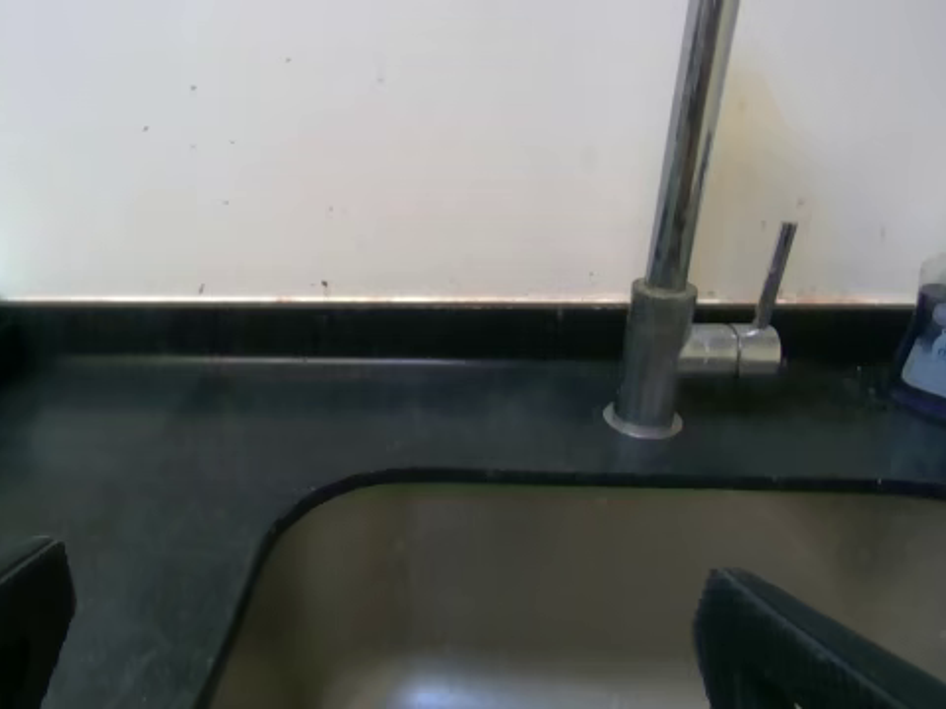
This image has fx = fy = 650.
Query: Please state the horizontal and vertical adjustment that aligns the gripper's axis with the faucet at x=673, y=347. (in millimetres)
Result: right 167, then down 98
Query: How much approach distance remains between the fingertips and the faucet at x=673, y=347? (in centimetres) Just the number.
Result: 27.5
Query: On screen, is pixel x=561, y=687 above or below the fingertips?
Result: below
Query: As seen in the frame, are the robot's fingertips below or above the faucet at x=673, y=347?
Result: below
